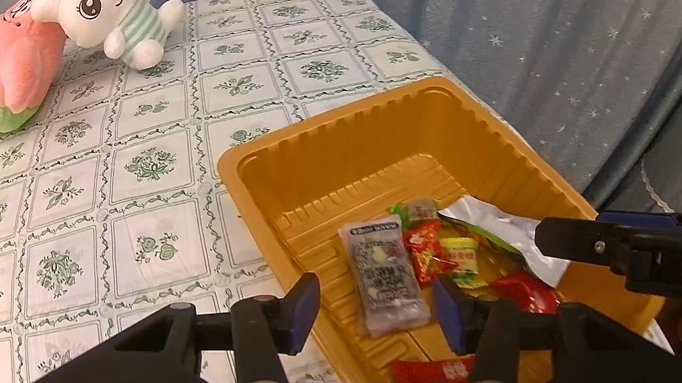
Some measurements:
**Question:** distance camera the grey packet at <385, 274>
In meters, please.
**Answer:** 0.254 meters

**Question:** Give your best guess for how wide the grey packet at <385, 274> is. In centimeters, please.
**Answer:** 4.0 centimeters

